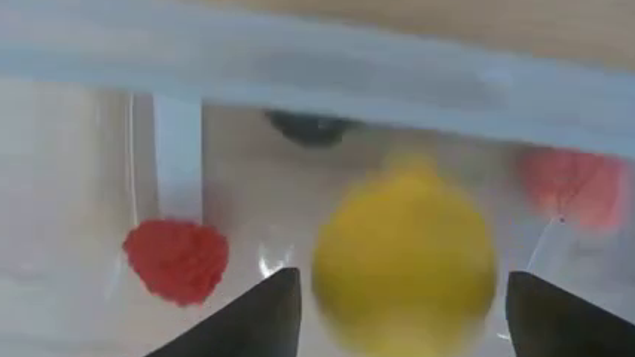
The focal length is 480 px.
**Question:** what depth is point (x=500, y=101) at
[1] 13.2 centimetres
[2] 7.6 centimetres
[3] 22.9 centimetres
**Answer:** [1]

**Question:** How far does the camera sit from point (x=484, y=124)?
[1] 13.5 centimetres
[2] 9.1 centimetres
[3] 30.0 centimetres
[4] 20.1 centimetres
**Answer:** [1]

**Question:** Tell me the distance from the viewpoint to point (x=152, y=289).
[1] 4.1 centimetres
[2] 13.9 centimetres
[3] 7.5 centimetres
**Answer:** [2]

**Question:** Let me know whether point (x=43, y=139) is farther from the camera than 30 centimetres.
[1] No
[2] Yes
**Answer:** [1]

